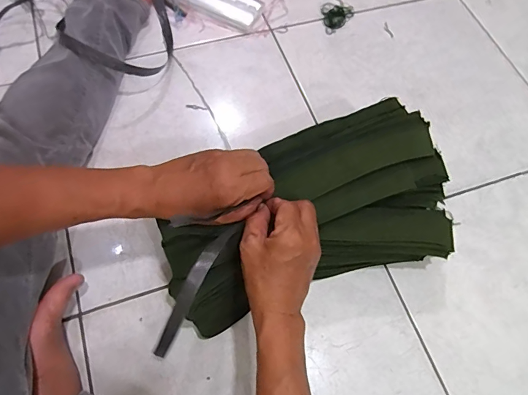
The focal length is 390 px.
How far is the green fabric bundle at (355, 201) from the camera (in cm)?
48.7
